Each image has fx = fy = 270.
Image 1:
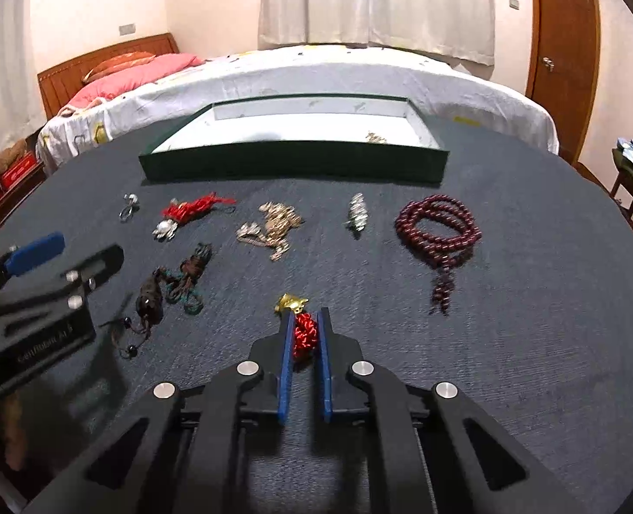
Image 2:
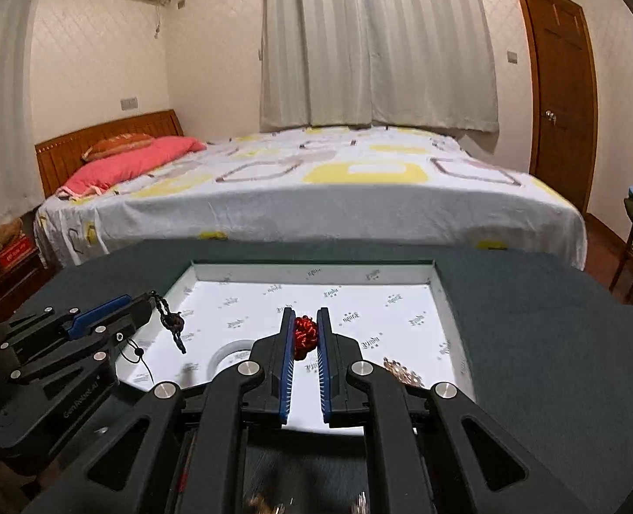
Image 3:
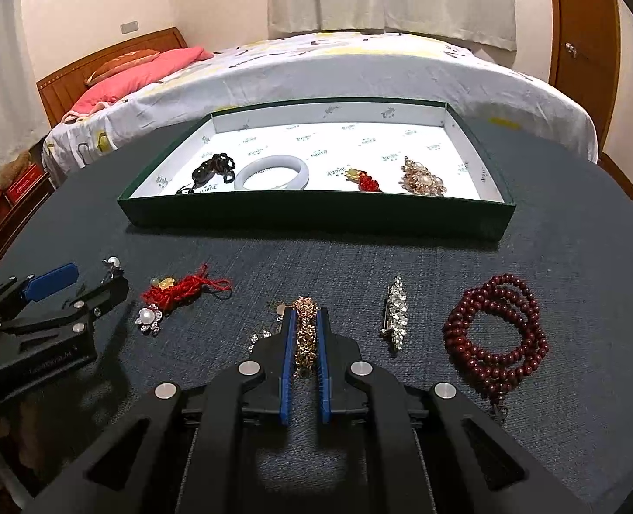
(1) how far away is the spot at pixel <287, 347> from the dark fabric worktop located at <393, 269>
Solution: 9 cm
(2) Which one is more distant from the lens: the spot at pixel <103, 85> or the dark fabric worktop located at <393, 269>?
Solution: the spot at pixel <103, 85>
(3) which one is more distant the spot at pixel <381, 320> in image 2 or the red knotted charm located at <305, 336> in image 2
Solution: the spot at pixel <381, 320> in image 2
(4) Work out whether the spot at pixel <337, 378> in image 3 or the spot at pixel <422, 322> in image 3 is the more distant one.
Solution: the spot at pixel <422, 322> in image 3
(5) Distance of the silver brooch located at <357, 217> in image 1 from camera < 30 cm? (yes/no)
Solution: yes
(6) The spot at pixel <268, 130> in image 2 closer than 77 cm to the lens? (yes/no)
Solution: no
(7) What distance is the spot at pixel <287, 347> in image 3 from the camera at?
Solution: 9 cm
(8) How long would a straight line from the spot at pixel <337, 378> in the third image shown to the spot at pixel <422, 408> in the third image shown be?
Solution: 3 cm
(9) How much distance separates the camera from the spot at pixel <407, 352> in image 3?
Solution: 13 cm
